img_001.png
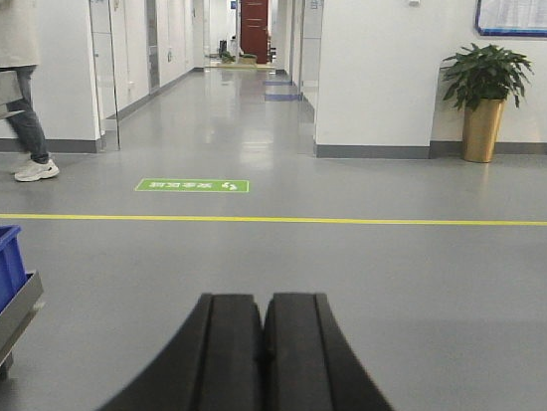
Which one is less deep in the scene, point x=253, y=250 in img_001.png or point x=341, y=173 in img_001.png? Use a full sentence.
Looking at point x=253, y=250 in img_001.png and point x=341, y=173 in img_001.png, the camera sits closer to point x=253, y=250 in img_001.png.

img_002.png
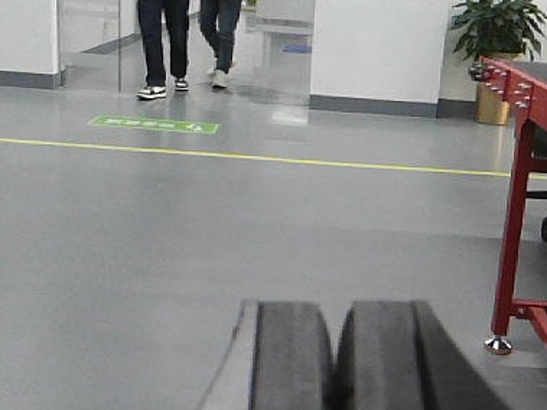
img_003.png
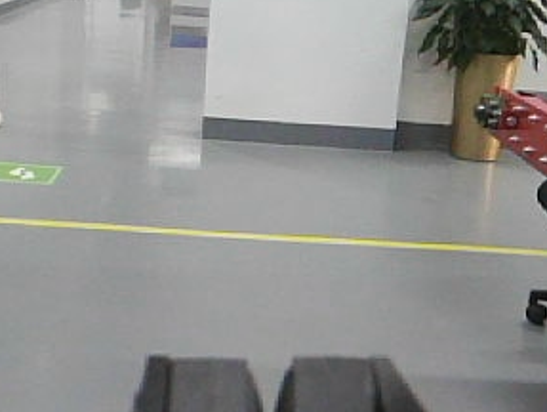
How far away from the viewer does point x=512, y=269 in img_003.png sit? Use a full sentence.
The distance between the lens and point x=512, y=269 in img_003.png is 2.93 meters.

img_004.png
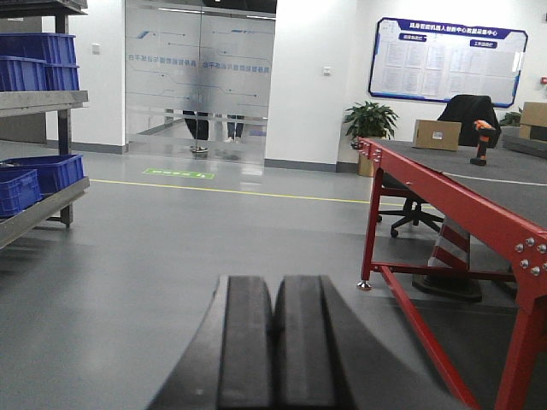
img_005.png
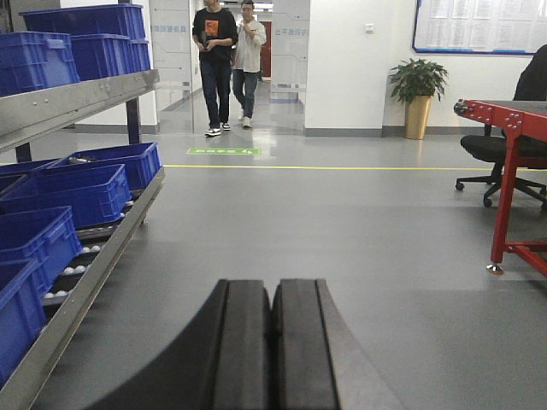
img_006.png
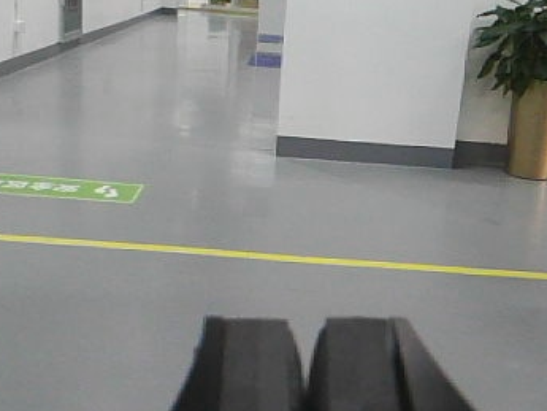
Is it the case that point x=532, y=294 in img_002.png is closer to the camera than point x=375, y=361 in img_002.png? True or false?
false

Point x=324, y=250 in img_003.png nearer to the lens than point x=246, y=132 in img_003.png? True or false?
true

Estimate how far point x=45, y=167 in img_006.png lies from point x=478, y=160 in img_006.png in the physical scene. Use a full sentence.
The real-world distance between point x=478, y=160 in img_006.png and point x=45, y=167 in img_006.png is approximately 2.13 meters.

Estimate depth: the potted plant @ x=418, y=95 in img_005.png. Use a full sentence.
Measured from the camera, the potted plant @ x=418, y=95 in img_005.png is 4.71 meters away.

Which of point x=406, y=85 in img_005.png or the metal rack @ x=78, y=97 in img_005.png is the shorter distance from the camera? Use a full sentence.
Checking point x=406, y=85 in img_005.png against the metal rack @ x=78, y=97 in img_005.png, the one with less depth is the metal rack @ x=78, y=97 in img_005.png.

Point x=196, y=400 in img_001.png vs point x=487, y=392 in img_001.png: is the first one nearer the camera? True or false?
true

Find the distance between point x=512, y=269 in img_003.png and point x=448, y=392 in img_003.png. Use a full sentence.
The real-world distance between point x=512, y=269 in img_003.png and point x=448, y=392 in img_003.png is approximately 0.89 meters.

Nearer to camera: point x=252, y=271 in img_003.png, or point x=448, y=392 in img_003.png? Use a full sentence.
When point x=252, y=271 in img_003.png and point x=448, y=392 in img_003.png are compared by distance to the camera, the closer is point x=448, y=392 in img_003.png.

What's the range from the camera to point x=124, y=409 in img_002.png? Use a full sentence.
The camera sees point x=124, y=409 in img_002.png at a depth of 1.64 meters.

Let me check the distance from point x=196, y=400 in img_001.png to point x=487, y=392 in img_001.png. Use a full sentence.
The estimated distance from point x=487, y=392 in img_001.png to point x=196, y=400 in img_001.png is 1.58 meters.

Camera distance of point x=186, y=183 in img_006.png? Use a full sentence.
The picture puts point x=186, y=183 in img_006.png at a depth of 3.36 meters.

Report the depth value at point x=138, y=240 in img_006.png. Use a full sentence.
Measured from the camera, point x=138, y=240 in img_006.png is 2.70 meters away.

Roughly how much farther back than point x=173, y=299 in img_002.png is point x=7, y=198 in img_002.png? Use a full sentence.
Along the optical axis, point x=7, y=198 in img_002.png is offset behind point x=173, y=299 in img_002.png by 0.77 meters.

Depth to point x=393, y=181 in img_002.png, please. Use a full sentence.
The camera sees point x=393, y=181 in img_002.png at a depth of 3.37 meters.

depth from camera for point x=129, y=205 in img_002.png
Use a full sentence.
The distance between the lens and point x=129, y=205 in img_002.png is 2.89 meters.

